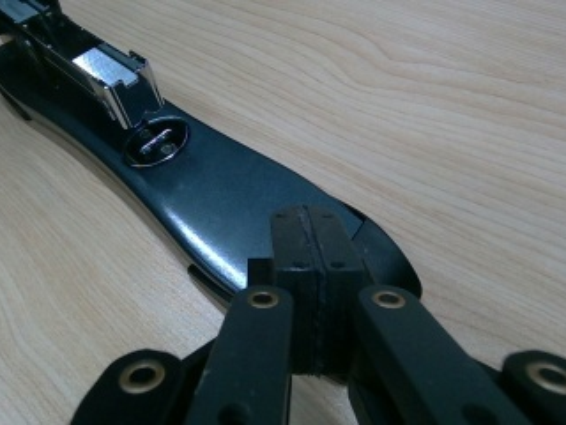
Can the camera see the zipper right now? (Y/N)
N
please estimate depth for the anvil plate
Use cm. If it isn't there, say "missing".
Around 14.8 centimetres
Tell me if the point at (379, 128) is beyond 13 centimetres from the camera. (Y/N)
Y
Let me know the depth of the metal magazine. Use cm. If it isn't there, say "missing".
Around 12.7 centimetres
